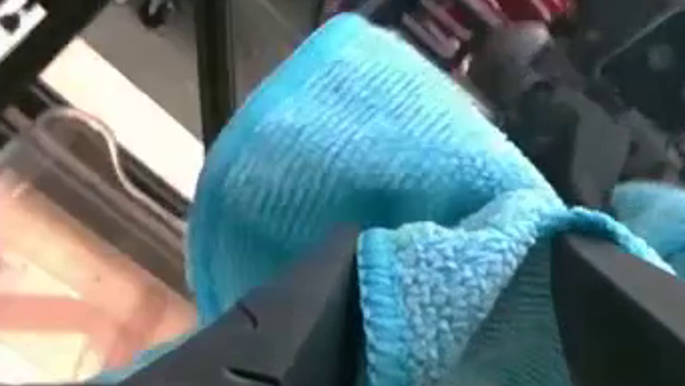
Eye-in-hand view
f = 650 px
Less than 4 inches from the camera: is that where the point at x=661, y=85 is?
no
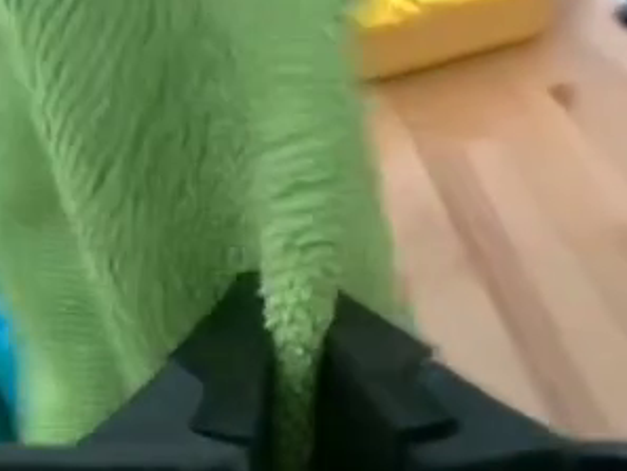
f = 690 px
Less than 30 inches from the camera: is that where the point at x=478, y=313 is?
yes
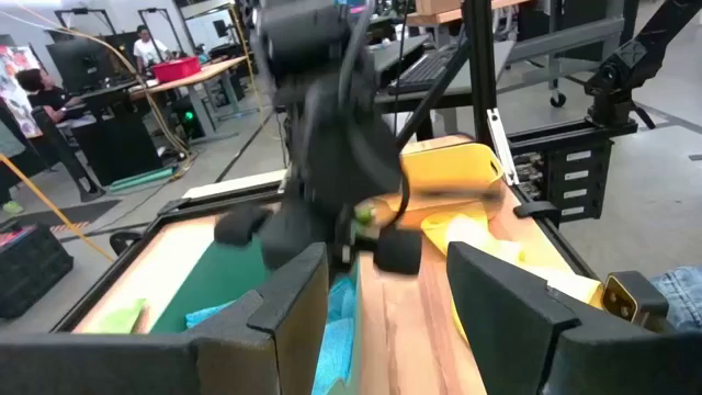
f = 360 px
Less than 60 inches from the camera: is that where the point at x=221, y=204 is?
yes
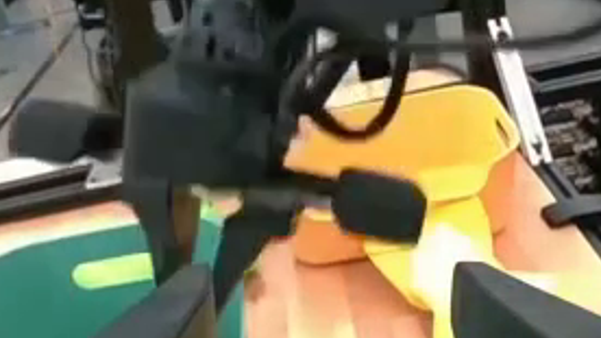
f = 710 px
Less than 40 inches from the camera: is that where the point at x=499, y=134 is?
yes
